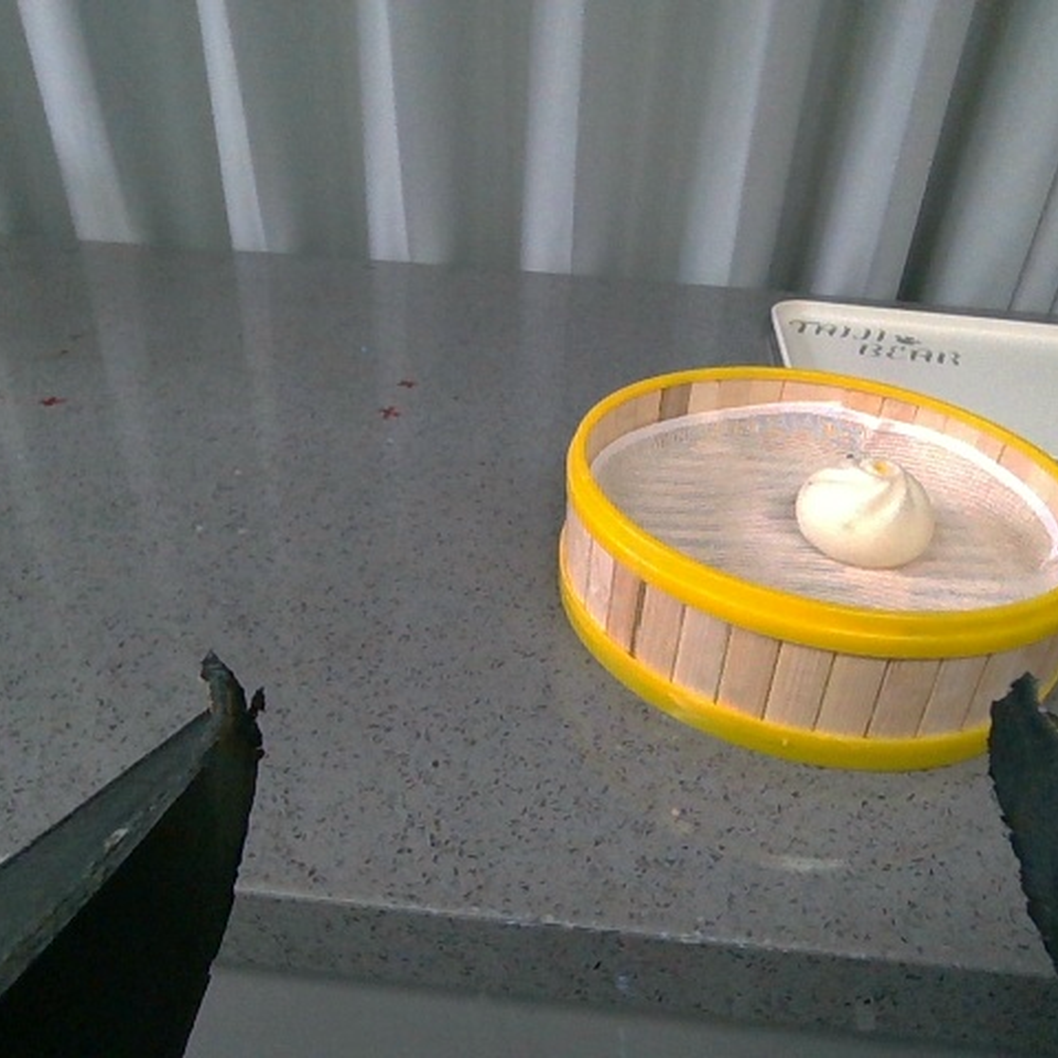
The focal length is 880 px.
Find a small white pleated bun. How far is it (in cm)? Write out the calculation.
Pixel: (867, 514)
Edges: (796, 514), (933, 514)
Size in pixels = 933 - 796 = 137 px
Real size ≈ 5.9 cm
Depth = focal length × real size / size in pixels = 880 × 5.9 / 137 = 37.9 cm
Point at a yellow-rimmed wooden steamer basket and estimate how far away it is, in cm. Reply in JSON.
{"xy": [825, 673], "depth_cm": 30.0}
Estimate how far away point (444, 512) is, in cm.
45.4
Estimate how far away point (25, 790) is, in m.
0.293
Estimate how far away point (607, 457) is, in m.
0.420
